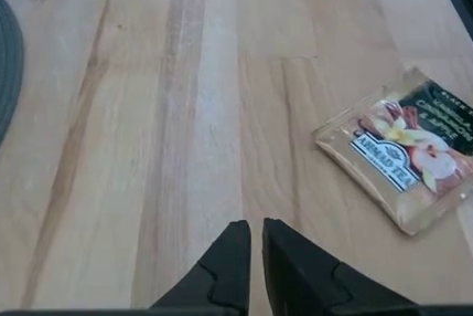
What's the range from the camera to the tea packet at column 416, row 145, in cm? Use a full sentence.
The camera is separated from the tea packet at column 416, row 145 by 16.5 centimetres.
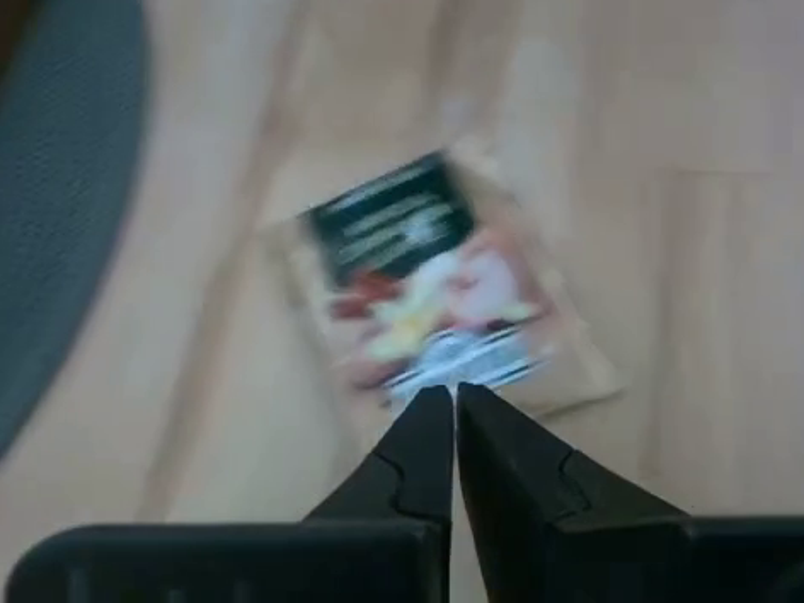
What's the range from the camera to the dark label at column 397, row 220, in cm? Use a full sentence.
The camera is separated from the dark label at column 397, row 220 by 14.7 centimetres.
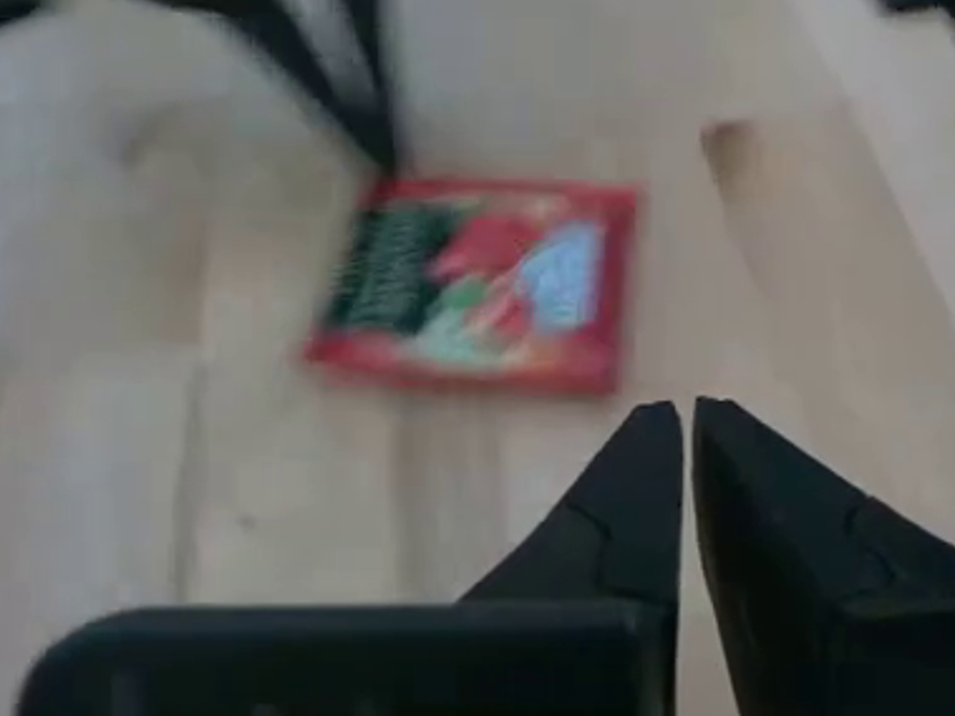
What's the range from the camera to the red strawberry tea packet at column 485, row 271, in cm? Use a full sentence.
The camera is separated from the red strawberry tea packet at column 485, row 271 by 21.4 centimetres.
